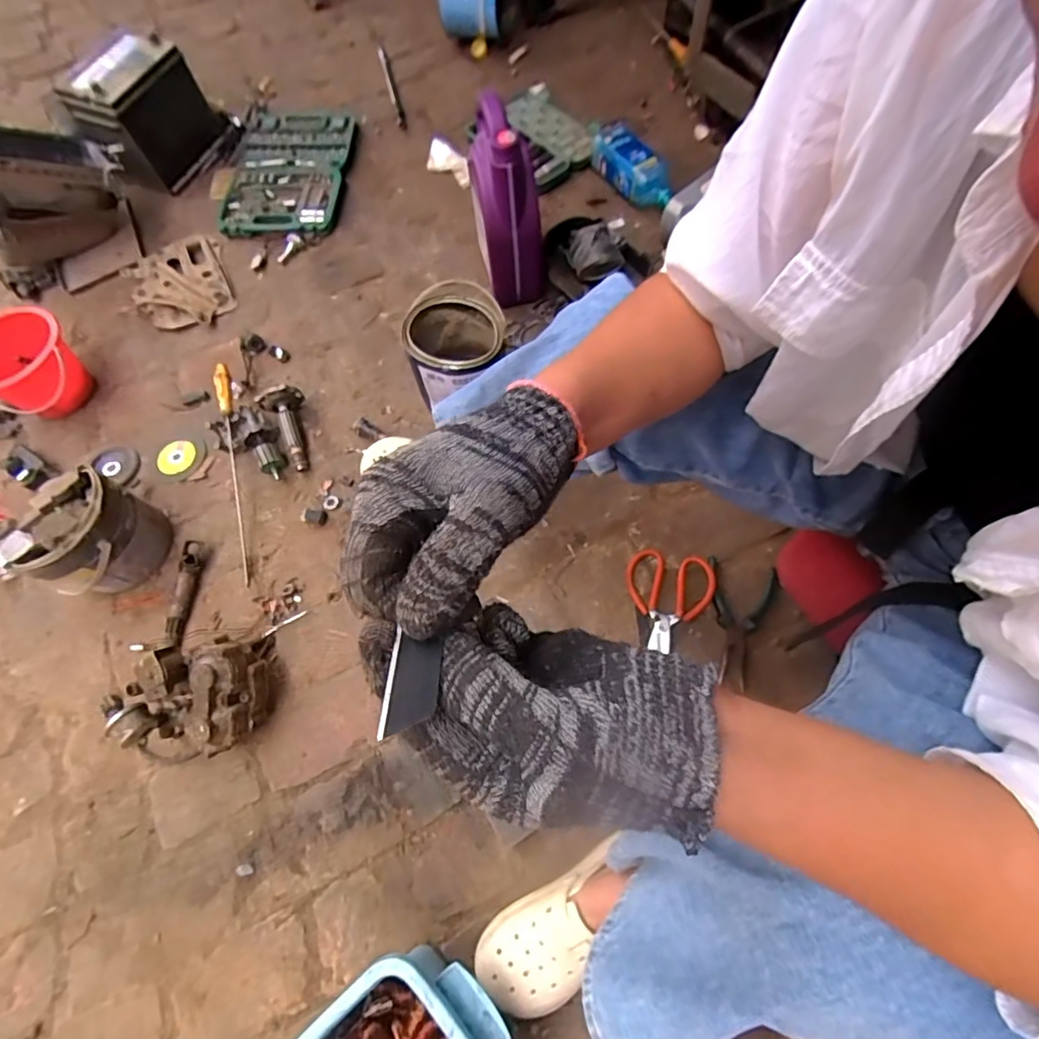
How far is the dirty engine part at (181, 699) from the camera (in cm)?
73.3
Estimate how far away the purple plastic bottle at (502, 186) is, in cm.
94.6
